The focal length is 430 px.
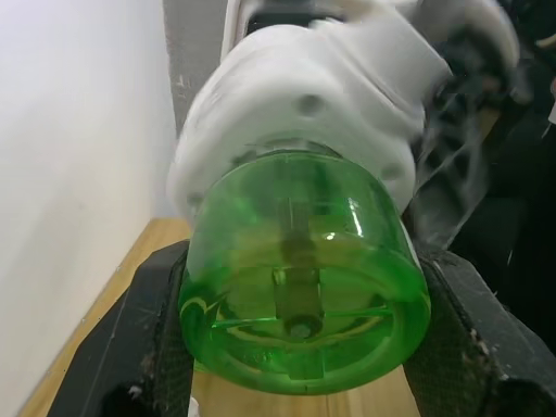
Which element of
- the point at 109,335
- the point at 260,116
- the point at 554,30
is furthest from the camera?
the point at 554,30

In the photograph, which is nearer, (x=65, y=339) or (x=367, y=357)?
(x=367, y=357)

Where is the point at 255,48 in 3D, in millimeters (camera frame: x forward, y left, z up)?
(94, 5, 35)

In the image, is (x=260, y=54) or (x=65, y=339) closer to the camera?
(x=260, y=54)

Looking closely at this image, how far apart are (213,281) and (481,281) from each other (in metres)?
0.044

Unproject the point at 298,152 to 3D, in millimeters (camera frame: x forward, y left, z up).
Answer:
(80, -4, 10)

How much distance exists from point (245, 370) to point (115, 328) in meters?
0.025

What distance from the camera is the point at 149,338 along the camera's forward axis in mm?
62

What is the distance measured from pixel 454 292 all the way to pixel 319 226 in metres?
0.024

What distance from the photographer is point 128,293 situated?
71mm

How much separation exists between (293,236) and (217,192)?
23mm

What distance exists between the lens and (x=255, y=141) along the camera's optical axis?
0.090m

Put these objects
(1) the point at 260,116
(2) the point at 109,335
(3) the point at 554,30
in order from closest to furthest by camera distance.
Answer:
(2) the point at 109,335
(1) the point at 260,116
(3) the point at 554,30

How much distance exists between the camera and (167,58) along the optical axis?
638mm

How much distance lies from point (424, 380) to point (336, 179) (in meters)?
0.039

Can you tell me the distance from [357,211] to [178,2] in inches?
23.81

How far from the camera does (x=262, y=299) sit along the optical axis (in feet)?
0.229

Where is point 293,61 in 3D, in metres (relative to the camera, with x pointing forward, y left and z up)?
(0.088, -0.003, 0.030)

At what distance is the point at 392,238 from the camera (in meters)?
0.071

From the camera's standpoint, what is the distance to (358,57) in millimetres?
93

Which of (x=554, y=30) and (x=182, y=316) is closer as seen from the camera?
(x=182, y=316)

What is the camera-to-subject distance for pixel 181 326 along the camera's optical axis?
0.071m

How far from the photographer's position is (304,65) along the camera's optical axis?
8.8 cm
